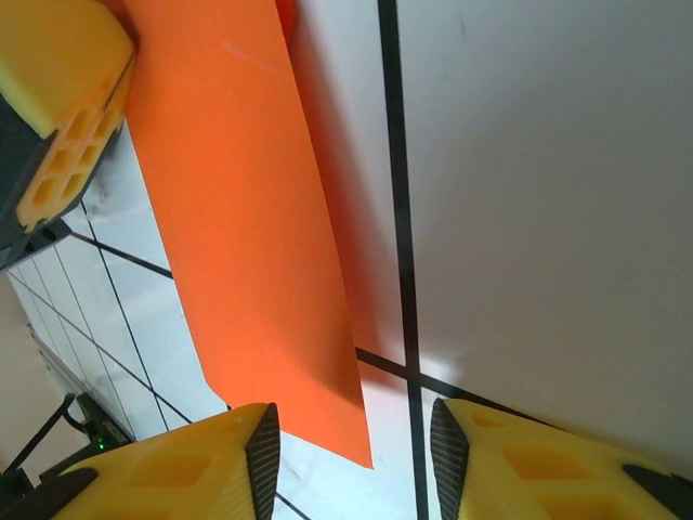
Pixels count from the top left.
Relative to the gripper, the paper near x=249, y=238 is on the left.
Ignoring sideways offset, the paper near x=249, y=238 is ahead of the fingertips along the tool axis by 43 mm.
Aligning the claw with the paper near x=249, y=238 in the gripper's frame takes 29 mm left and 25 mm up.
